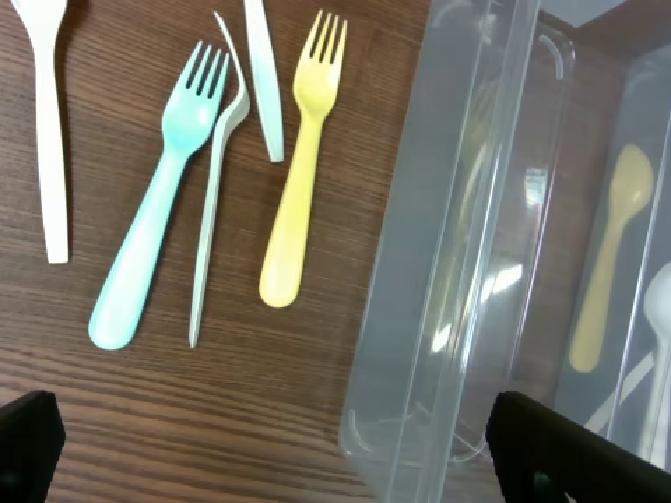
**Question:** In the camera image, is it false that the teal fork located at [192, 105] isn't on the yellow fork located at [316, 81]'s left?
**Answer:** Yes.

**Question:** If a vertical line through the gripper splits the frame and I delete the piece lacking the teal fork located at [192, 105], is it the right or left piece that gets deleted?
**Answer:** Right.

